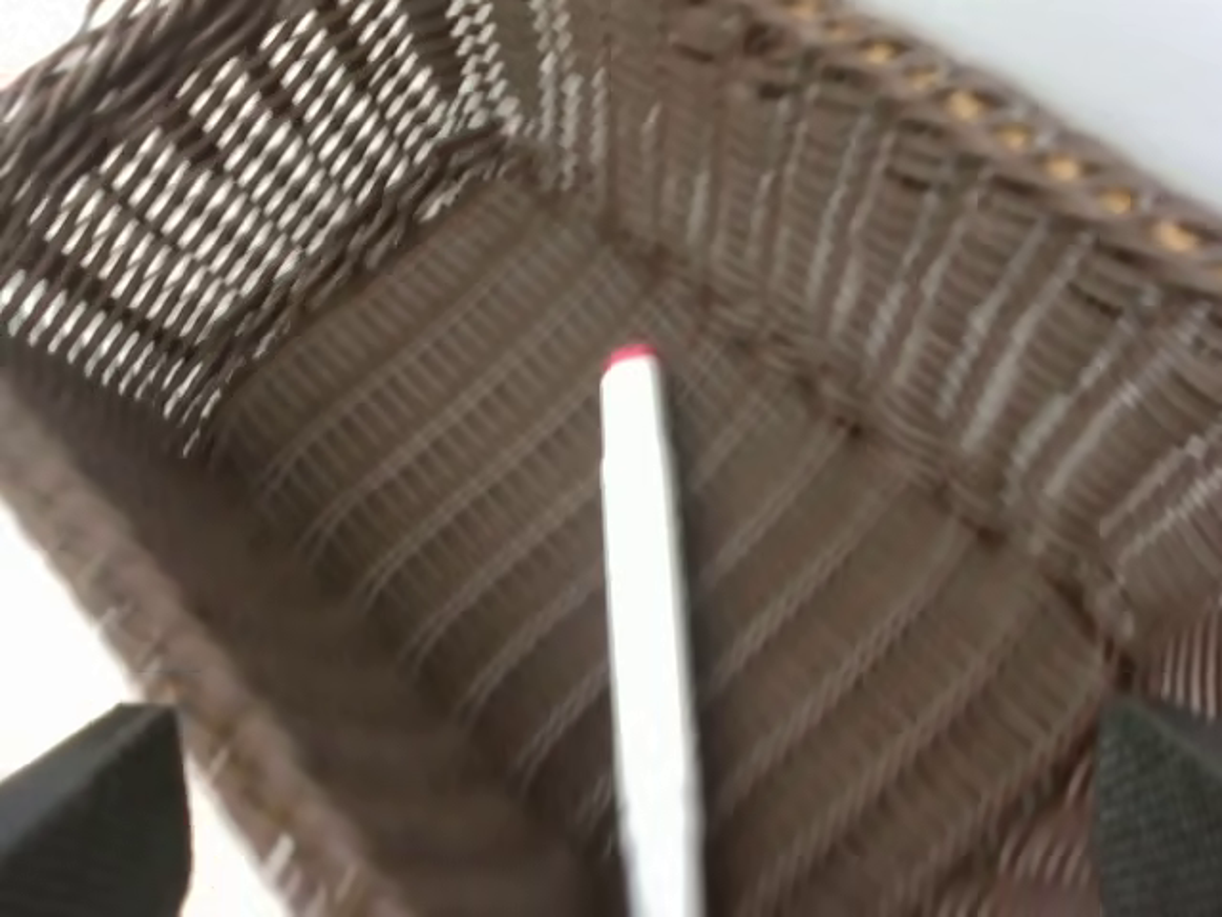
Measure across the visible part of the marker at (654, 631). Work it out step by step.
Physical span ≈ 1.8 cm
Endpoints: (610, 634), (684, 629)
Span in pixels = √((684 − 610)² + (634 − 629)²) = 74 px
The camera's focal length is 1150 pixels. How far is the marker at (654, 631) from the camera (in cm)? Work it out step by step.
Depth = focal length × physical span ÷ span in pixels = 1150 × 1.8 ÷ 74 = 28.0 cm
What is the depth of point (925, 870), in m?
0.26
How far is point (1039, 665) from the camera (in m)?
0.27
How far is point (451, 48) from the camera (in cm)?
31.3
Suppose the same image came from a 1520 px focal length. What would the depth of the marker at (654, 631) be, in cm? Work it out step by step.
Depth = focal length × physical span ÷ span in pixels = 1520 × 1.8 ÷ 74 = 37.0 cm
